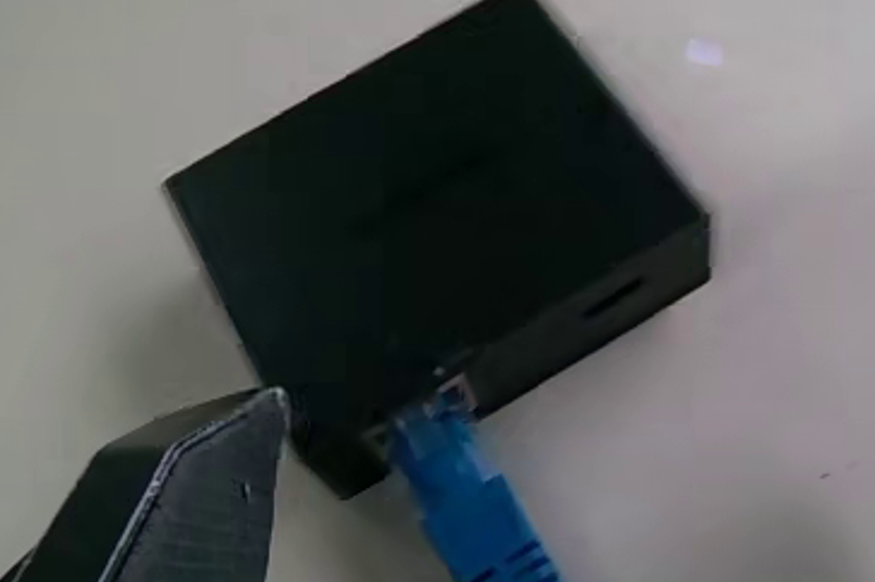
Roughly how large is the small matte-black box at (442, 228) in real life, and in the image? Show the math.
True size: about 5.6 cm
Opposite edges: (245, 346), (627, 119)
Size in pixels = sqrt((627 - 245)^2 + (346 - 119)^2) = 444 px
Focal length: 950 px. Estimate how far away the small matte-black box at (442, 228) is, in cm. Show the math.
Depth = focal length * true size / size in pixels = 950 * 5.6 / 444 = 12.0 cm
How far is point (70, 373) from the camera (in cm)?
13.9
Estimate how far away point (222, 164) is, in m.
0.13
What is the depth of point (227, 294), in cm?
11.8
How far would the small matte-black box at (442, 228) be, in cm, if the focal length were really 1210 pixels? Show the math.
Depth = focal length * true size / size in pixels = 1210 * 5.6 / 444 = 15.3 cm
